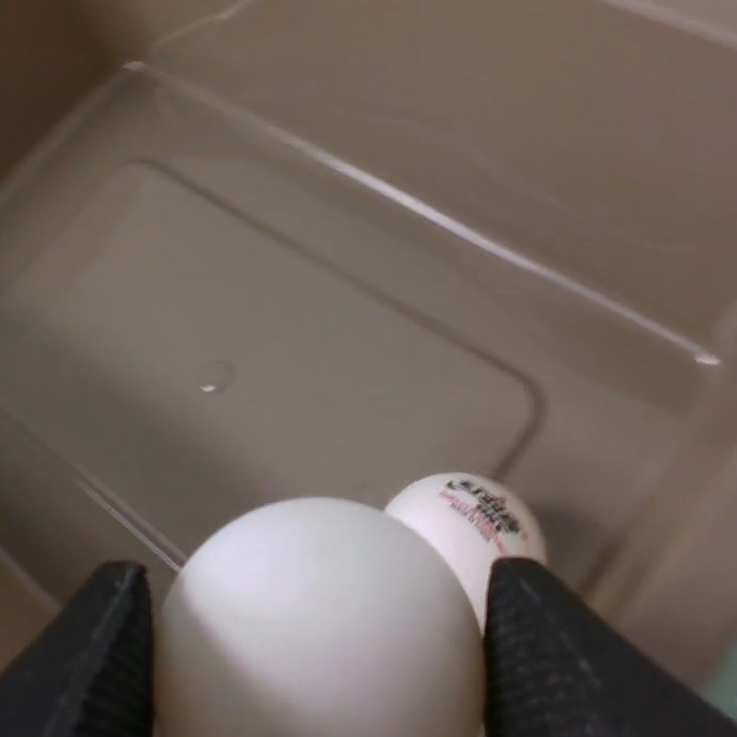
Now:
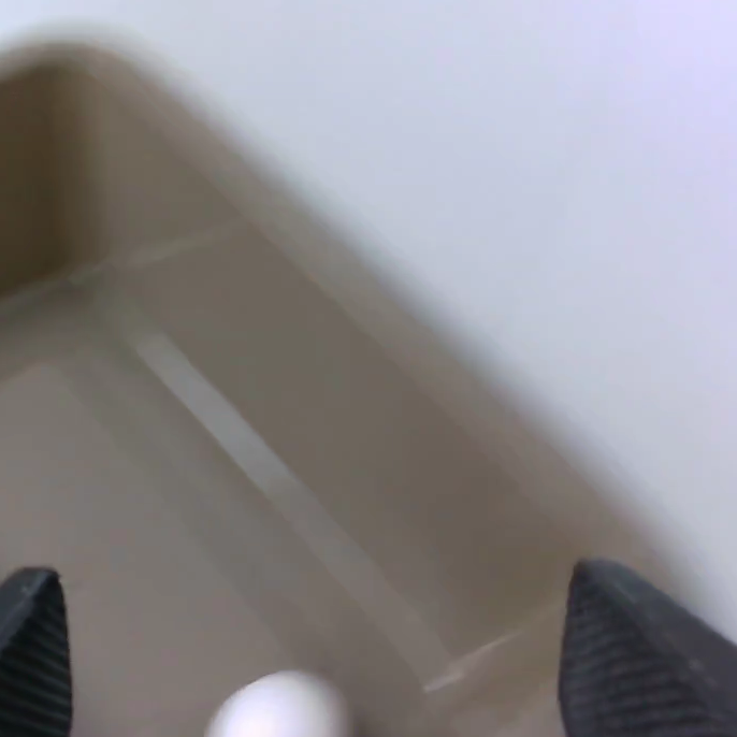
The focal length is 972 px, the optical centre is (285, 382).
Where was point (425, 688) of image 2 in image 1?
[669, 390]
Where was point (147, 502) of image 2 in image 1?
[280, 276]
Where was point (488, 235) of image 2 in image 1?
out of view
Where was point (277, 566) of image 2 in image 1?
[448, 302]
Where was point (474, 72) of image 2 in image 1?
out of view
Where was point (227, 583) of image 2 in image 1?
[393, 338]
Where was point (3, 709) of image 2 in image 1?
on the gripper
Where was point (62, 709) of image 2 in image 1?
on the gripper
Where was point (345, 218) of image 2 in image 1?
out of view
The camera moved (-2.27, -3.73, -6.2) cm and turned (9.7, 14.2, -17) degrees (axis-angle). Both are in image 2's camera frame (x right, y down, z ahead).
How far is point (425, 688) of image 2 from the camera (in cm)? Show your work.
Same point in image 1: (669, 390)
Lens distortion: small
Without the rotation = (669, 390) rotated by (-9.7, -14.2, 17) degrees = (377, 623)
Parallax in y = 623 - 688 = -65 px
Pixels from centre = 623 - 382 = 241 px
Depth = (focal length · move down - pixels from centre · move ahead) / parallax = (972 · (-3.73) - 241 · (-6.2)) / (-65) = (-3625.56 - (-1494.2)) / (-65) = -2131.36 / (-65) = 32.8 cm
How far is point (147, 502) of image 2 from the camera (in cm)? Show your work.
Same point in image 1: (280, 276)
Lens distortion: small
Without the rotation = (280, 276) rotated by (-9.7, -14.2, 17) degrees = (45, 406)
Parallax in x = 45 - 147 = -102 px
Pixels from centre = 45 - 285 = -240 px
Depth = (focal length · move right - pixels from centre · move ahead) / parallax = (972 · (-2.27) - (-240) · (-6.2)) / (-102) = (-2206.44 - 1488) / (-102) = -3694.44 / (-102) = 36.2 cm
